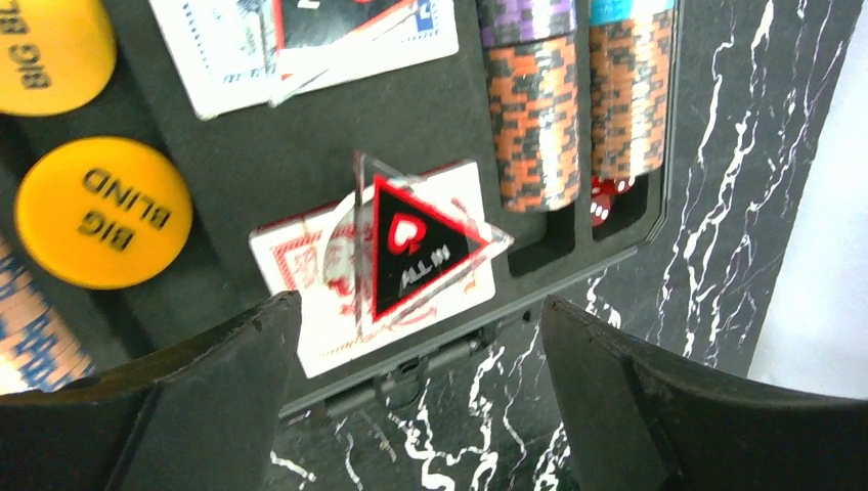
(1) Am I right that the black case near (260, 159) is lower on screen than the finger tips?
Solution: no
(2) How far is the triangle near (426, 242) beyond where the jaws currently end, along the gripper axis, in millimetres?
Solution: 23
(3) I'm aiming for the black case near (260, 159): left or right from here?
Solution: left
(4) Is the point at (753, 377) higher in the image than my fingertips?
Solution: no
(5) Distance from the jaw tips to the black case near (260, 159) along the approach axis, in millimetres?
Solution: 36
